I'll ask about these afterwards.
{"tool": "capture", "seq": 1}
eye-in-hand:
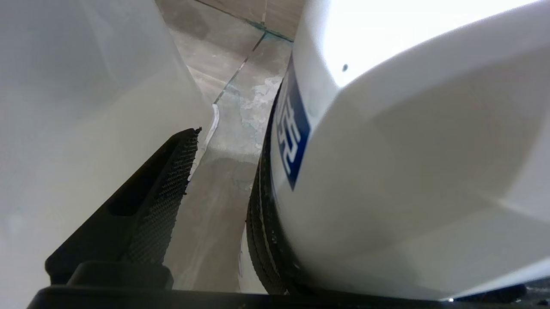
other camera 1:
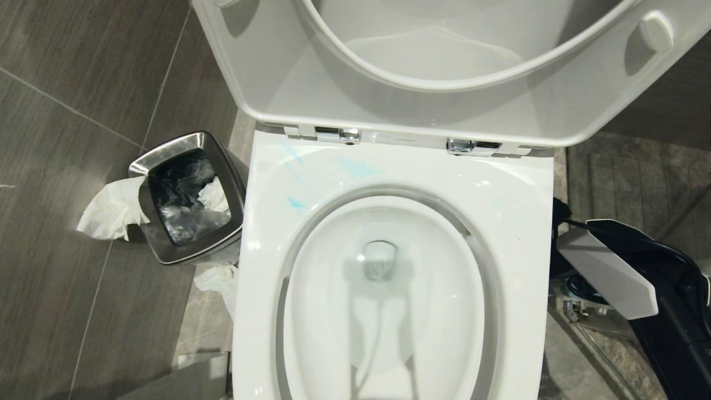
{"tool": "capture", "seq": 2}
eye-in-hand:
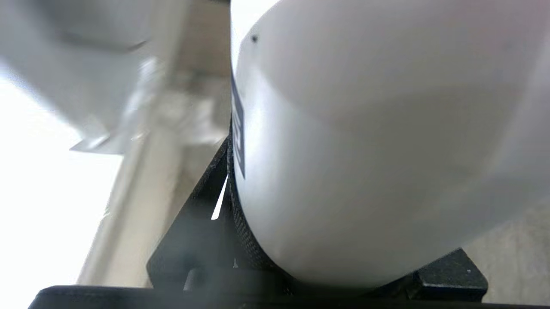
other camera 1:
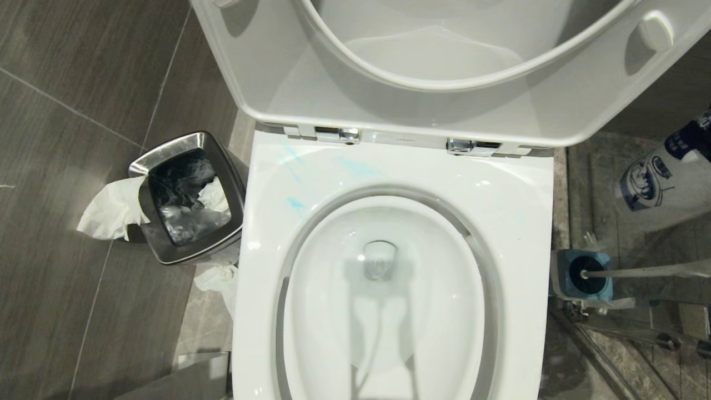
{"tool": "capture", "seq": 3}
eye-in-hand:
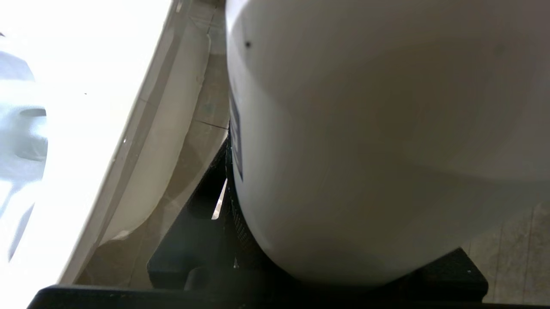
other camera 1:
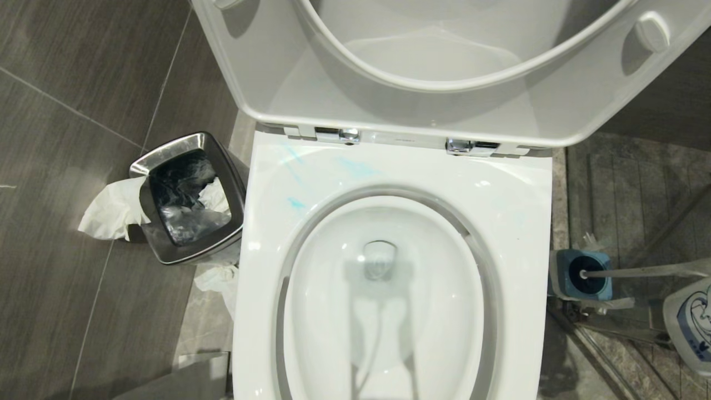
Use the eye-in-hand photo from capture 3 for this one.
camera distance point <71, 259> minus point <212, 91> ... -0.49 m
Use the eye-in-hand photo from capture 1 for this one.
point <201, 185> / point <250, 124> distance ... 0.10 m
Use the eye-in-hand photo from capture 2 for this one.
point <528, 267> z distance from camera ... 0.66 m
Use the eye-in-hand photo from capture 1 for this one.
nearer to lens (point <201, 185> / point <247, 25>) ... Point <201, 185>
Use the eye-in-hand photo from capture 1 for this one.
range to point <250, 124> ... 0.35 m
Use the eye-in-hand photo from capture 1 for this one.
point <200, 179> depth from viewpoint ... 0.30 m
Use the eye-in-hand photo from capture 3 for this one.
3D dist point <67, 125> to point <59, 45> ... 0.08 m
